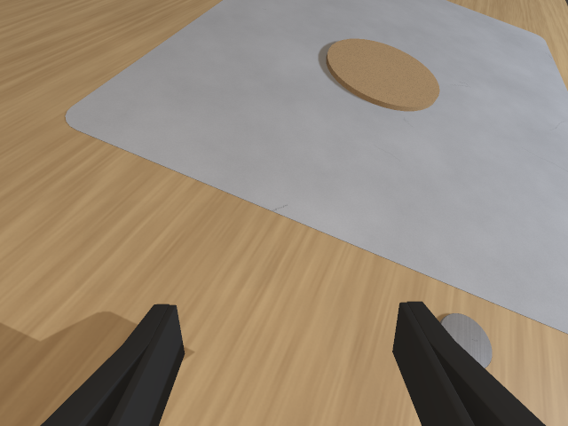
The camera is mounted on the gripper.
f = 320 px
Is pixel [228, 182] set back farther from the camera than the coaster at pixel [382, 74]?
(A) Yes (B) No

(B) No

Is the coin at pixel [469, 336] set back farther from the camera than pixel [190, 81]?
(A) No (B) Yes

(A) No

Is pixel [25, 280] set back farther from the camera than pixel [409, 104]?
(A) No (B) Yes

(A) No

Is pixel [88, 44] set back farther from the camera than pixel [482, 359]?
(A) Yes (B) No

(A) Yes

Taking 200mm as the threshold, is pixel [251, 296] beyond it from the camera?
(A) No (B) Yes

(A) No

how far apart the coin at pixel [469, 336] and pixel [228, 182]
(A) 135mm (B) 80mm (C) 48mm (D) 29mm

(A) 135mm

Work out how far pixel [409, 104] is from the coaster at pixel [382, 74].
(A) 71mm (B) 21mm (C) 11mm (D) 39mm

(D) 39mm

